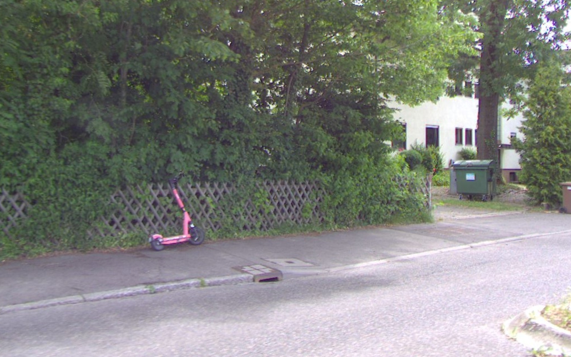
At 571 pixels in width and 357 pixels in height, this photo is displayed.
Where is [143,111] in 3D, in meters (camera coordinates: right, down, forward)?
(-2.63, -1.19, 9.81)

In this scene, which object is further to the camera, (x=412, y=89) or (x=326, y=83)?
(x=326, y=83)

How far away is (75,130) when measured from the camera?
35.1 ft

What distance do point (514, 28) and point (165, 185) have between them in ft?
54.7

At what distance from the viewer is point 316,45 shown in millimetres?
12556

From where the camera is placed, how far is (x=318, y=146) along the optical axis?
452 inches

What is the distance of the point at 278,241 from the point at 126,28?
181 inches

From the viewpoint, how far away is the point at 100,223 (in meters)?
8.73

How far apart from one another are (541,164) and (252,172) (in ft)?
38.5

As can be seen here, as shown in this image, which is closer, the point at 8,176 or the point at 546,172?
the point at 8,176

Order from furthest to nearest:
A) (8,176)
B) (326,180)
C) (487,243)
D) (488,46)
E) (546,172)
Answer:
(488,46), (546,172), (326,180), (487,243), (8,176)

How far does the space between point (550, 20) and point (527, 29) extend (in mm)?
936

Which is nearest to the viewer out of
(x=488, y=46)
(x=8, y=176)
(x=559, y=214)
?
(x=8, y=176)

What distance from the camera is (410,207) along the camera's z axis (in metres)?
14.1

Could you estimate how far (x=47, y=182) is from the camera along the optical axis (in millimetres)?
8003

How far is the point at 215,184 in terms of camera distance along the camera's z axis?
10.1 m

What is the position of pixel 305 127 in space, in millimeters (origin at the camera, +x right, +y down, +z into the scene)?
(399, -1037, 11734)

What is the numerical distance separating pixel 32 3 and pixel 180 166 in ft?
12.1

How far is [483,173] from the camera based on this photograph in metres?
20.8

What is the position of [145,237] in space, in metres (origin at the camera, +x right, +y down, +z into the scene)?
(-2.41, 0.97, 9.16)

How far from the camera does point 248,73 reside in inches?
427

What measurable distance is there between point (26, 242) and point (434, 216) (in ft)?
32.7

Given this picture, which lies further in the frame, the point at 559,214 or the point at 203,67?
the point at 559,214
